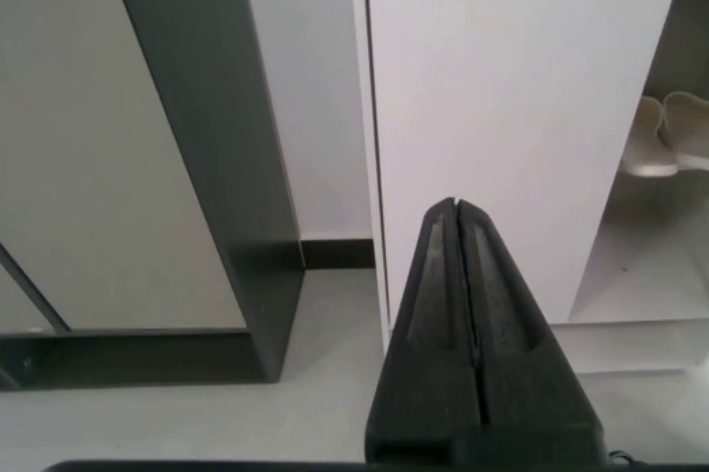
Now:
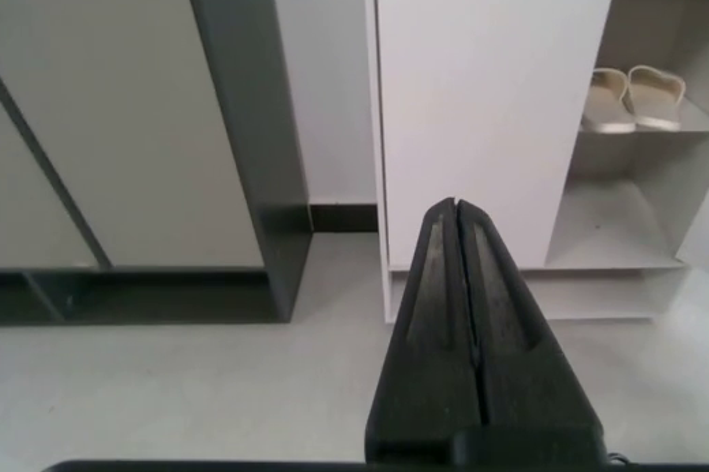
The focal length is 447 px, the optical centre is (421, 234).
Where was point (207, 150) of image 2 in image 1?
[173, 205]
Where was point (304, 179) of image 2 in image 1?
[293, 212]
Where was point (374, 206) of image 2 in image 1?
[370, 240]
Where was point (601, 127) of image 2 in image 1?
[639, 169]
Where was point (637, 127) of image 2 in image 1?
[680, 169]
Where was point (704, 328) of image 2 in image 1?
out of view
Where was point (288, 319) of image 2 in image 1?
[277, 377]
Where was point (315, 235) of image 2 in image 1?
[308, 272]
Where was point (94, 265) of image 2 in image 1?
[49, 329]
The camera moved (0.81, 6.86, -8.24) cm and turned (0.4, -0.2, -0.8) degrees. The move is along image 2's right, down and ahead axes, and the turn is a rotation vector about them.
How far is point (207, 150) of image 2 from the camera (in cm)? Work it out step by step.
In image 1: (173, 205)
Lens distortion: small
Corrected for the turn = (173, 205) rotated by (-0.4, 0.2, 0.8) degrees = (176, 205)
Disparity in y = 205 − 150 = 55 px
Pixels from centre = 205 − 234 = -29 px
Depth = (focal length × move down − pixels from centre × move ahead) / disparity = (447 × 6.86 − (-29) × (-8.24)) / 55 = (3066.42 − 238.96) / 55 = 2827.46 / 55 = 51.4 cm
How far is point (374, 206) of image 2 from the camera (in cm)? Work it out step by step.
In image 1: (370, 240)
Lens distortion: small
Corrected for the turn = (370, 240) rotated by (-0.4, 0.2, 0.8) degrees = (371, 242)
Disparity in y = 242 − 206 = 36 px
Pixels from centre = 242 − 234 = 8 px
Depth = (focal length × move down − pixels from centre × move ahead) / disparity = (447 × 6.86 − 8 × (-8.24)) / 36 = (3066.42 − (-65.92)) / 36 = 3132.34 / 36 = 87.0 cm
